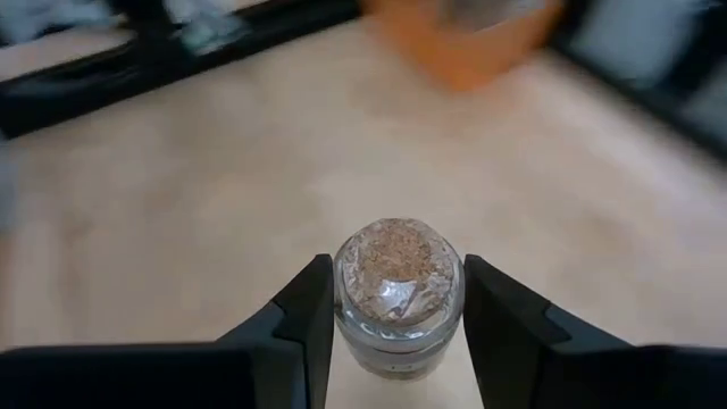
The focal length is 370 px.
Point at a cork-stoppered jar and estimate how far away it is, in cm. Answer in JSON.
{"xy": [398, 263], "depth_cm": 9.8}
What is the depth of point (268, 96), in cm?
38.4
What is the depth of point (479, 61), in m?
0.354
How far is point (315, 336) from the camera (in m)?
0.069
